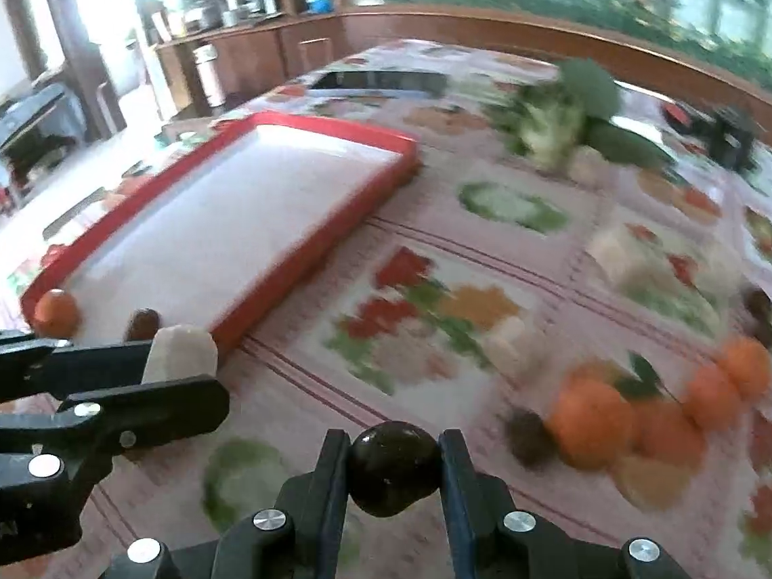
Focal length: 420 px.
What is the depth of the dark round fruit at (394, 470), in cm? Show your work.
Real span ≈ 2.4 cm
Edges: (370, 428), (412, 502)
Span in the image = √((412 - 370)² + (502 - 428)²) = 85 px
Distance from the camera = focal length × real span / span in the image = 420 × 2.4 / 85 = 11.9 cm
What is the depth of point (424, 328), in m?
0.221
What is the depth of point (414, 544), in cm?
15.5
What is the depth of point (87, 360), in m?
0.119
